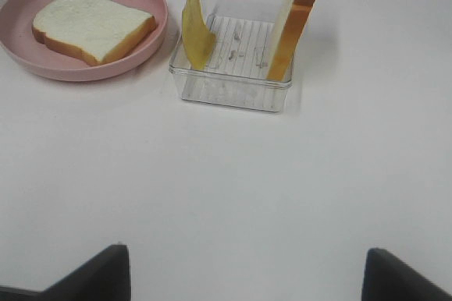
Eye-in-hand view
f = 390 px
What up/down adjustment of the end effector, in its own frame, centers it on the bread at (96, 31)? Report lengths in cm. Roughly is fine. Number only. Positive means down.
-6
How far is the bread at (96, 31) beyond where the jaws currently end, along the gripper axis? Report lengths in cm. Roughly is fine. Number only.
40
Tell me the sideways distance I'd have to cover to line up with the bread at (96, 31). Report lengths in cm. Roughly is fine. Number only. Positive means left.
17
